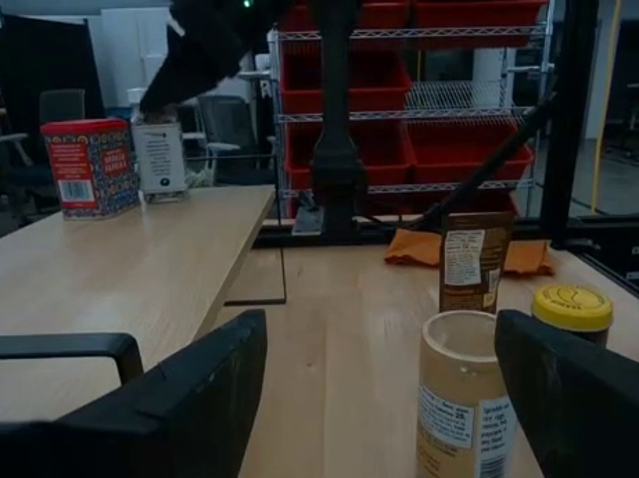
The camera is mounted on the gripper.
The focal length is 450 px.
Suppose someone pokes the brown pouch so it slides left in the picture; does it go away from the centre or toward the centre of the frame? toward the centre
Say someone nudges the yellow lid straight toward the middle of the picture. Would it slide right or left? left
